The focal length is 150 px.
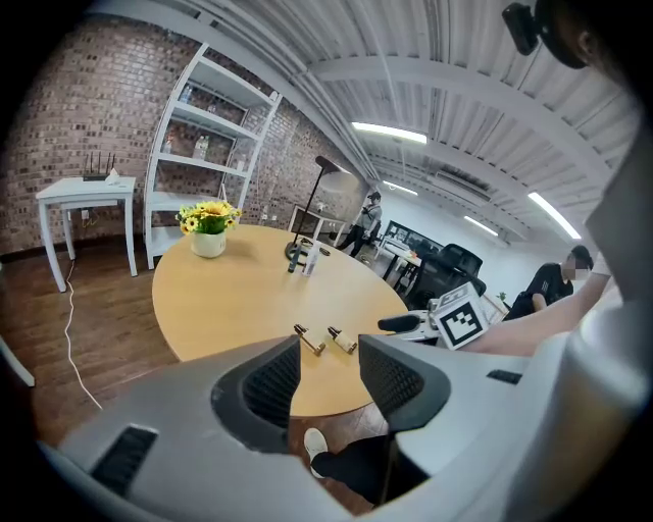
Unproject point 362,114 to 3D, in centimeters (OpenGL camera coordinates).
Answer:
(65.1, 285.9, -241.2)

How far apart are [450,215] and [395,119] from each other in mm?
3680

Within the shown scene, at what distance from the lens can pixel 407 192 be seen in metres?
4.723

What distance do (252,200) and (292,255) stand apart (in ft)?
7.108

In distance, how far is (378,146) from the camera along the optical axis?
354.0 cm

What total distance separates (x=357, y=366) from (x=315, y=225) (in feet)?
13.638

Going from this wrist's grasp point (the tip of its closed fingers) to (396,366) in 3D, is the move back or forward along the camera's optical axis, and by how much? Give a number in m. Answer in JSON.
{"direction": "back", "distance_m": 0.048}

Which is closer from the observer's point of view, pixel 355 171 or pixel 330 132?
pixel 330 132

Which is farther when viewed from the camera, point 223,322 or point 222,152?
point 222,152

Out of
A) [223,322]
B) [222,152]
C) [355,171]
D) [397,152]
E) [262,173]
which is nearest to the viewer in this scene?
[223,322]

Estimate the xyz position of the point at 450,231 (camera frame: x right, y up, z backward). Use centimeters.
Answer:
(400.1, 81.9, -434.8)

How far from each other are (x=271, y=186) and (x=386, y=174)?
4.168m

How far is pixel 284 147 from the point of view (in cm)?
227.0

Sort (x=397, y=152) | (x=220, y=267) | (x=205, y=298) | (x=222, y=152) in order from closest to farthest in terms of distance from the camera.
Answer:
(x=205, y=298)
(x=220, y=267)
(x=222, y=152)
(x=397, y=152)

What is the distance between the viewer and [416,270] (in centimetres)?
236.5

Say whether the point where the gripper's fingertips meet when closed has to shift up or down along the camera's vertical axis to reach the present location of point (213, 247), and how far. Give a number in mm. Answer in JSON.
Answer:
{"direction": "up", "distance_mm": 84}

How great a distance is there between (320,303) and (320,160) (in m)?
0.630

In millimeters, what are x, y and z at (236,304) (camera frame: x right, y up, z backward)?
(-230, -117, -334)

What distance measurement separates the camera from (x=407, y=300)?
1212mm

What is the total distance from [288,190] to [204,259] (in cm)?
280.9

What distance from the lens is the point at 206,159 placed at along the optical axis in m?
1.428

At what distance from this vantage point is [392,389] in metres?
0.061

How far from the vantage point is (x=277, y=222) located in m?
3.041

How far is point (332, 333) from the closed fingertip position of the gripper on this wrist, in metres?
0.281

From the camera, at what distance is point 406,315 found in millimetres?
302

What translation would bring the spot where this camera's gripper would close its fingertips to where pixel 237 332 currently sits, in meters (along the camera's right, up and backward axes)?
(-0.199, -0.104, -0.159)

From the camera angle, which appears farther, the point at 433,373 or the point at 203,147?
the point at 203,147
